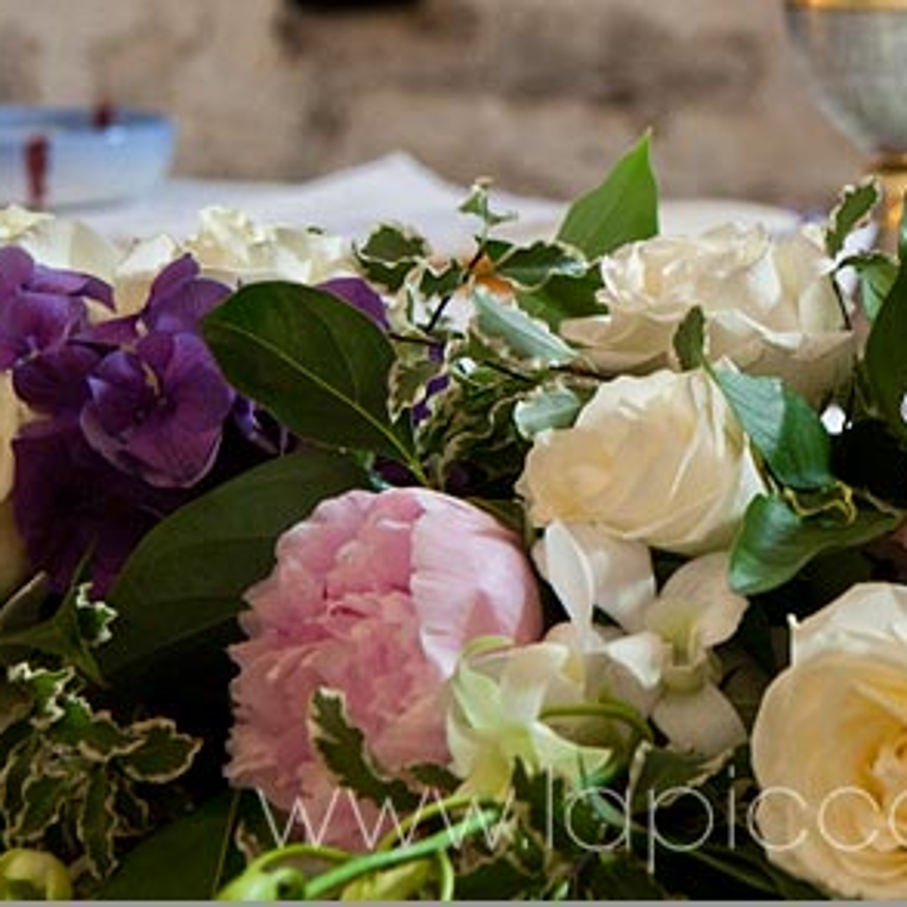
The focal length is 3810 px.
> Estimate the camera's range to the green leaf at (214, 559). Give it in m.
0.904 meters
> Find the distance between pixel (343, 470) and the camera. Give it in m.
0.914 meters
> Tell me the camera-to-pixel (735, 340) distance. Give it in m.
0.903 meters
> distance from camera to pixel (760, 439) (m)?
0.871 meters
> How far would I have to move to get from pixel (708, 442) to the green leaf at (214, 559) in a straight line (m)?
0.132 meters
